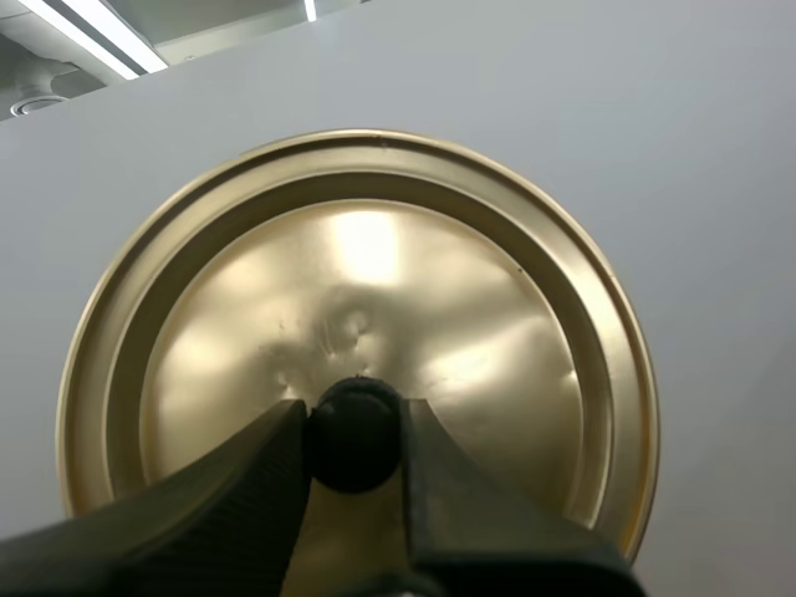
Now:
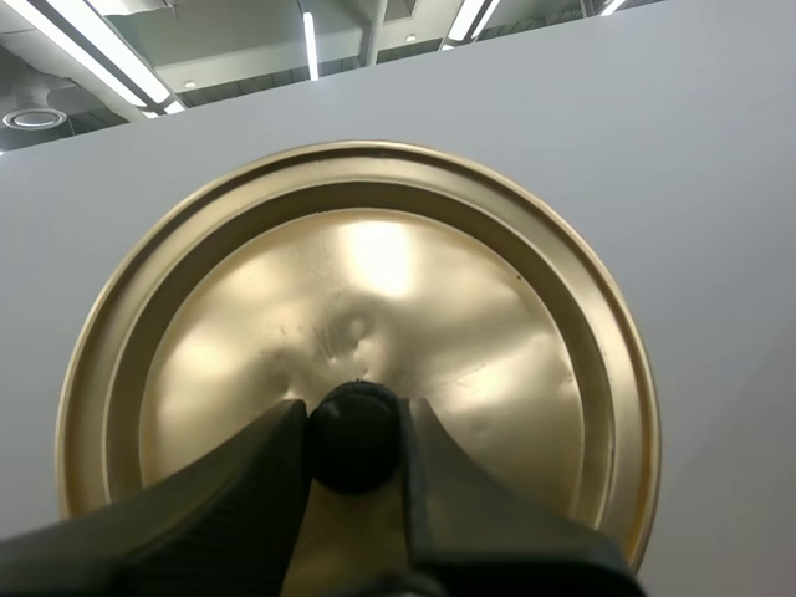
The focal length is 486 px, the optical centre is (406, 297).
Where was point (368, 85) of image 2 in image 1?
[373, 24]
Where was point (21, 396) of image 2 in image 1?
[34, 382]
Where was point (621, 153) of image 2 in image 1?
[657, 84]
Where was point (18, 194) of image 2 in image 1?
[6, 170]
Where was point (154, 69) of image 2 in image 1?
[154, 46]
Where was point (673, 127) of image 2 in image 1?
[717, 49]
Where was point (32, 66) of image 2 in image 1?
[32, 52]
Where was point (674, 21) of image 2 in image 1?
out of view
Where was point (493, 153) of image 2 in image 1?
[514, 93]
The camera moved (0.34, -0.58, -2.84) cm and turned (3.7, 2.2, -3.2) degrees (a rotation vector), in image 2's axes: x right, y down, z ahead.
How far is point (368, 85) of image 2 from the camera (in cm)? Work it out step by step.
Same point in image 1: (373, 24)
Lens distortion: small
Corrected for the turn = (373, 24) rotated by (-3.7, -2.2, 3.2) degrees = (370, 61)
Disparity in y = 61 - 85 = -24 px
Pixels from centre = 61 - 297 = -236 px
Depth = (focal length × move down - pixels from centre × move ahead) / disparity = (486 × (-0.58) - (-236) × (-2.84)) / (-24) = (-281.88 - 670.24) / (-24) = -952.12 / (-24) = 39.7 cm
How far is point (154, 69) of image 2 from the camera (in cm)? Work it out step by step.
Same point in image 1: (154, 46)
Lens distortion: small
Corrected for the turn = (154, 46) rotated by (-3.7, -2.2, 3.2) degrees = (152, 66)
Disparity in y = 66 - 69 = -3 px, too small to triangulate
Depth by eye ≈ 316.6 cm
